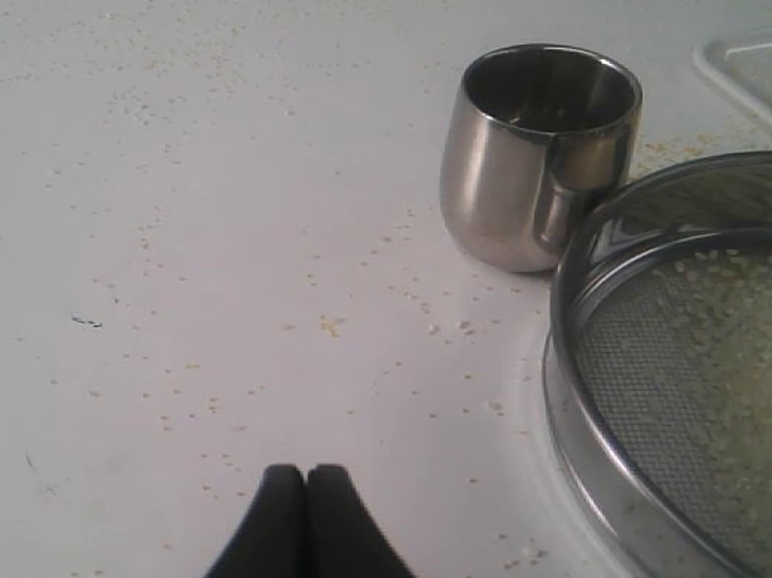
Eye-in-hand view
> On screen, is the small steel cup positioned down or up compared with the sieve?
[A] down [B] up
[B]
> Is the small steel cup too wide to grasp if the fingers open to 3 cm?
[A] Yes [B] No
[A]
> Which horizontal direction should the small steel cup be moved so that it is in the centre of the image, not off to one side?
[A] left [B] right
[A]
